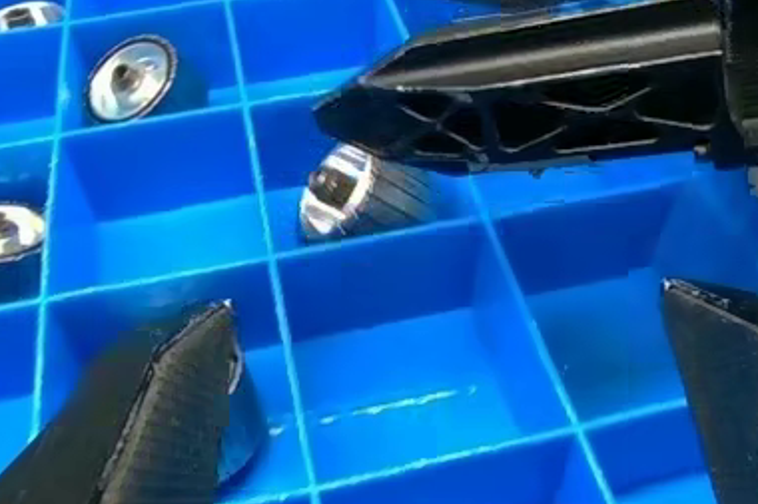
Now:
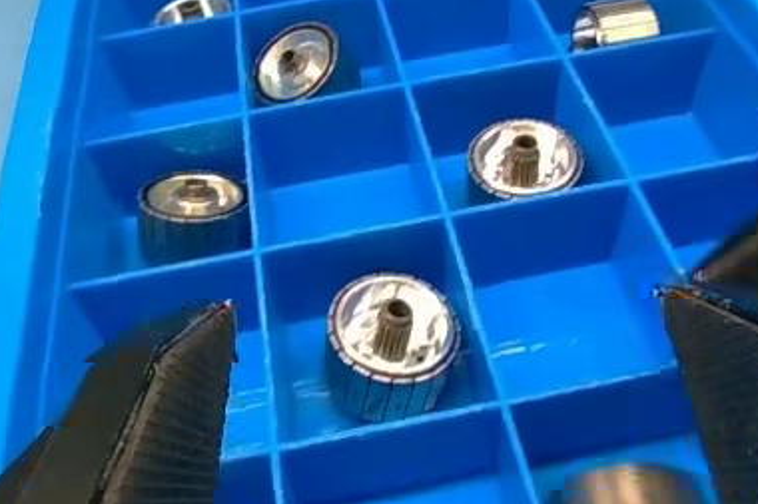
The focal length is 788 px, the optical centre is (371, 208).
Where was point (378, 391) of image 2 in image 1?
hidden
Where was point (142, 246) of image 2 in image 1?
out of view
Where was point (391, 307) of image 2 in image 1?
hidden
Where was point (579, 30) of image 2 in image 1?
hidden
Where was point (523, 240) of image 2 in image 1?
[365, 282]
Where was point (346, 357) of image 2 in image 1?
hidden
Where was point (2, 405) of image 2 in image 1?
out of view
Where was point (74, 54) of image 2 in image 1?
out of view
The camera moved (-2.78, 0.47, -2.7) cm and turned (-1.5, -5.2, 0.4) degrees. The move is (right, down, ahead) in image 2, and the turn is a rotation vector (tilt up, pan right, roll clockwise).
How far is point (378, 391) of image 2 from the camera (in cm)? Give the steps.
In image 1: hidden, so can't triangulate
Estimated depth ≈ 20.3 cm
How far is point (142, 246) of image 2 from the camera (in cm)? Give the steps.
In image 1: out of view, so can't triangulate
Estimated depth ≈ 24.9 cm
